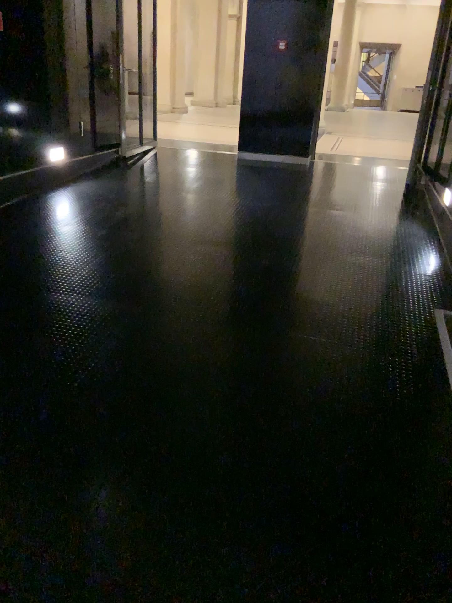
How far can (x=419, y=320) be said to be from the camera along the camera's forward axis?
306 centimetres

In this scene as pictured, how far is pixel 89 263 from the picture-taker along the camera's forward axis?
12.1 feet

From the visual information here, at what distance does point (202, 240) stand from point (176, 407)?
7.02 feet

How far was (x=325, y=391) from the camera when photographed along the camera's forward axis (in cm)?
242

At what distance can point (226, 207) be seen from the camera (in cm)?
499

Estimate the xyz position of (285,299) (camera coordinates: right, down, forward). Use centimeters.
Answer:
(39, 3, 327)

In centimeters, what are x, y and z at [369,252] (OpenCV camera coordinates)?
(116, -34, 403)

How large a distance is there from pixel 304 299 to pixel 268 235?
1.15 m

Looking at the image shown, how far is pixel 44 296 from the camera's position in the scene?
10.3ft

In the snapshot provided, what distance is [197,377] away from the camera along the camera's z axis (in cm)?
248

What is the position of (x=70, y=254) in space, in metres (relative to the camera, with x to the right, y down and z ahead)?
(-1.18, -0.31, 3.83)

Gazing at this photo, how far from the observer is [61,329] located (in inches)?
111

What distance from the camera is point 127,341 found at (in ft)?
8.93

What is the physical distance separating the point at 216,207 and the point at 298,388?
9.59 feet

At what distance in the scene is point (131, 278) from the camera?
346cm
